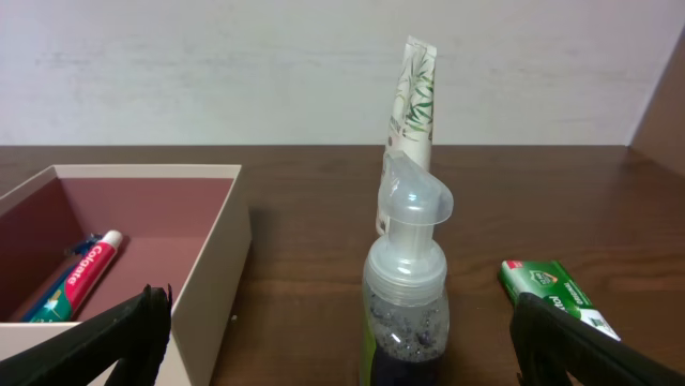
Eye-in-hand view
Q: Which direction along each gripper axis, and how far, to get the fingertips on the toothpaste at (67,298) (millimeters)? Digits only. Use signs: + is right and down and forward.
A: [-231, 132, 154]
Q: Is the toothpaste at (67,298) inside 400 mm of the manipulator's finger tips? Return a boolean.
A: true
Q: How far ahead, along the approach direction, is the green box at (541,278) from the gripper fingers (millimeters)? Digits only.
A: 172
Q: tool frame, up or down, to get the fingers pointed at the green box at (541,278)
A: down
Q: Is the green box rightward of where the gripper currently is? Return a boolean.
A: true
